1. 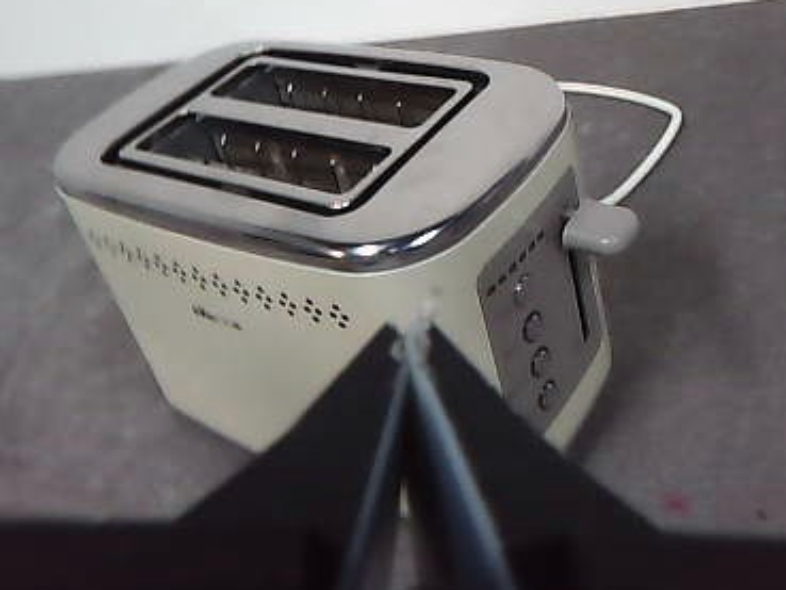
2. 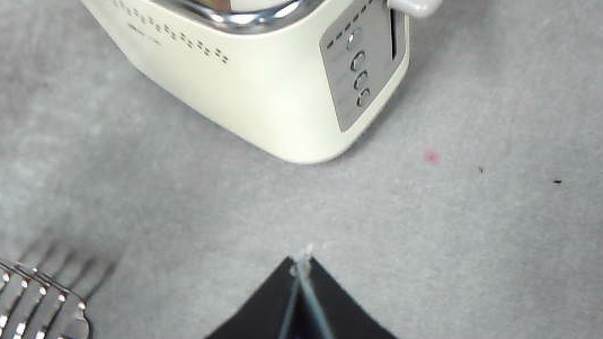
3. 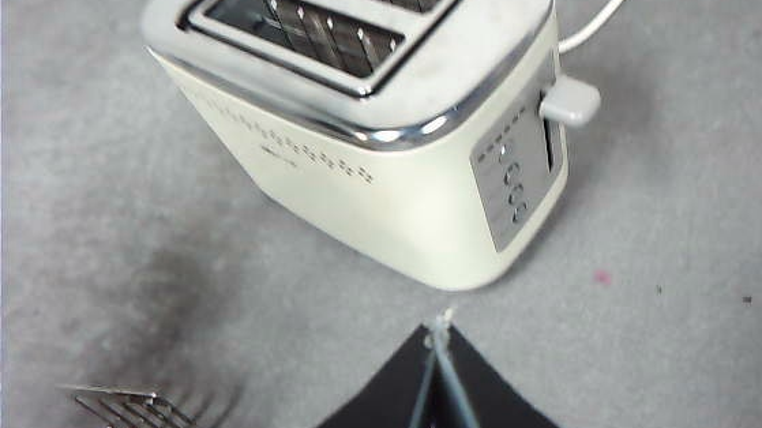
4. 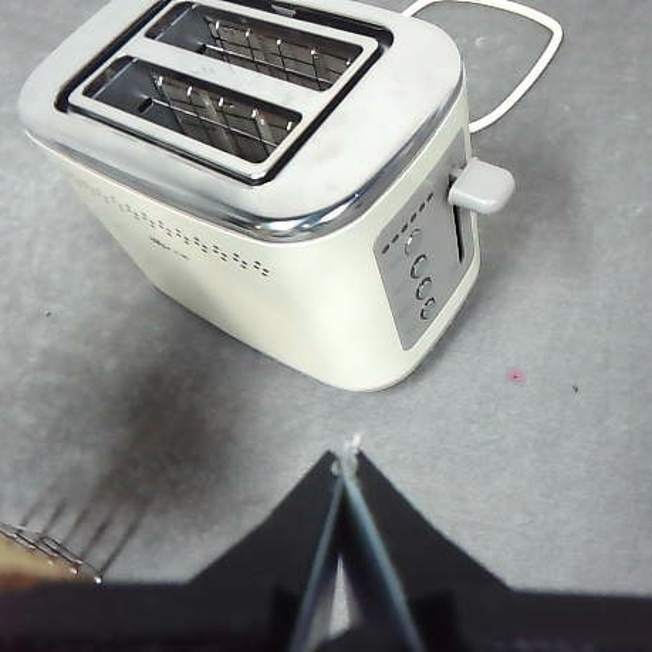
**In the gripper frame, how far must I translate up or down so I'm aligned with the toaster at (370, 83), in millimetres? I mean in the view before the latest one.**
up 23 mm

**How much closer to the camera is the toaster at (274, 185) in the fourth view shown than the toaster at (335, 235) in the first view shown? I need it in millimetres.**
80 mm

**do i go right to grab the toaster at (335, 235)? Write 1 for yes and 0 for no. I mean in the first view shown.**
0

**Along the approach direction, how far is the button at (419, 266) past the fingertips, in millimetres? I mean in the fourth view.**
~224 mm

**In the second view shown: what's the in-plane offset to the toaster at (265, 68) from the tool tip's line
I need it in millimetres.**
left 24 mm and up 22 mm

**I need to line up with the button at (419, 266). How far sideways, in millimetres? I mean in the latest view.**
right 36 mm

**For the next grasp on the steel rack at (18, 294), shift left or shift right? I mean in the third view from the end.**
left

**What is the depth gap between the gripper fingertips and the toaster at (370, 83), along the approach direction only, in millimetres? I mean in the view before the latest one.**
~200 mm

